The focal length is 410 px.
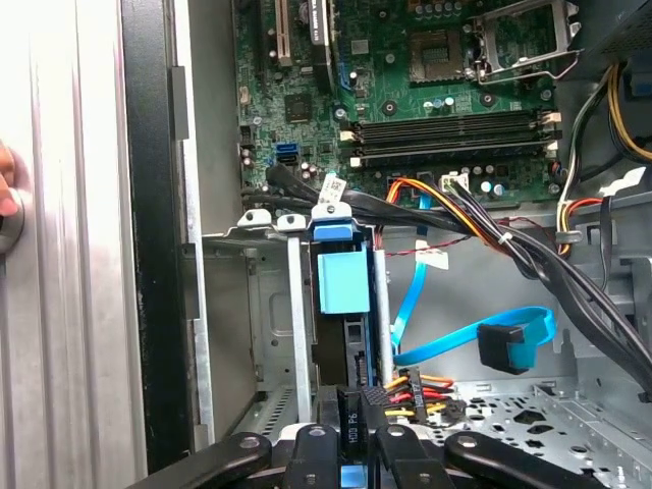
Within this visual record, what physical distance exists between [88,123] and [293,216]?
0.284m

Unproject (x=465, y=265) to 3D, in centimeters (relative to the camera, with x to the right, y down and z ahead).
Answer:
(11.4, 1.3, 32.7)

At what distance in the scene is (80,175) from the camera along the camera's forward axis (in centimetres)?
35.6

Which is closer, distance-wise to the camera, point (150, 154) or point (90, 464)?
point (150, 154)

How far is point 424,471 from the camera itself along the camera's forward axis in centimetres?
8.9

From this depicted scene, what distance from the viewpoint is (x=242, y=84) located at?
32.4 centimetres

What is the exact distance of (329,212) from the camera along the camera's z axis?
6.93 inches

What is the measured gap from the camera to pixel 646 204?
0.217m

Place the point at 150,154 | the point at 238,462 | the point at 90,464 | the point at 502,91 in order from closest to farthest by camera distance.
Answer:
the point at 238,462, the point at 150,154, the point at 502,91, the point at 90,464

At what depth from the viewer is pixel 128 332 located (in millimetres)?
348

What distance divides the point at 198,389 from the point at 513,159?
271 mm

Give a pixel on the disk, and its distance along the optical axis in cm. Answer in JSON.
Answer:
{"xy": [341, 341], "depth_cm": 17.9}

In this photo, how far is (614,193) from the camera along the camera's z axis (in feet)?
0.779

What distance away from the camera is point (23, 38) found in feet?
1.194

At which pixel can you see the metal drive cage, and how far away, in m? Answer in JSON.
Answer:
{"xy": [266, 337], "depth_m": 0.334}

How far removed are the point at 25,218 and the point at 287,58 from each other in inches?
10.72

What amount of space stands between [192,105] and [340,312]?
109 millimetres

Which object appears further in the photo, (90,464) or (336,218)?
(90,464)

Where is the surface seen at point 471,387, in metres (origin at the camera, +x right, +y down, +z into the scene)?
(0.118, 0.111, 0.323)
